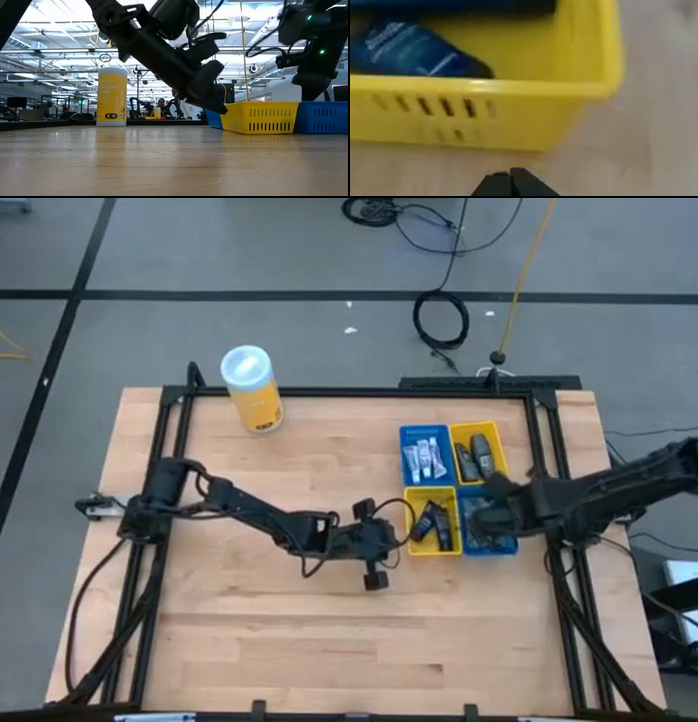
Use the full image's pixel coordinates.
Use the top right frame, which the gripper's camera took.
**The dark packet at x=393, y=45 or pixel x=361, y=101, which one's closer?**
pixel x=361, y=101

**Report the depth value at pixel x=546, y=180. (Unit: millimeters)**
149 millimeters

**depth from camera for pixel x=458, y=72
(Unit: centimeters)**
16.2 centimeters

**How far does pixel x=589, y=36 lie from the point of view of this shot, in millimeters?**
132 millimeters

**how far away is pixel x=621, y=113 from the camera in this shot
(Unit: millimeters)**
165 millimeters

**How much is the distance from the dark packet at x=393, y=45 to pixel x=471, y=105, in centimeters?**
7.2 centimeters

